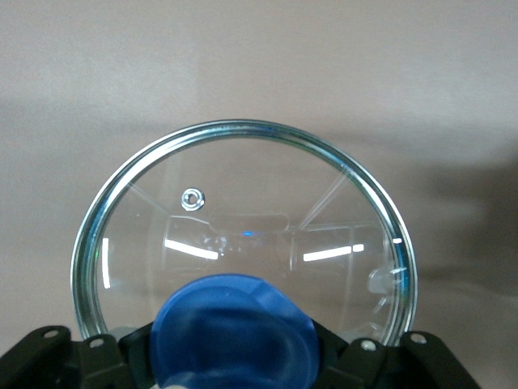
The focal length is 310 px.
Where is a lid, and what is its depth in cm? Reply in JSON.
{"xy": [257, 198], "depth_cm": 29.9}
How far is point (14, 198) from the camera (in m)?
0.301
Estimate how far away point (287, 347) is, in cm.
11.4
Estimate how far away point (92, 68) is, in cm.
27.3
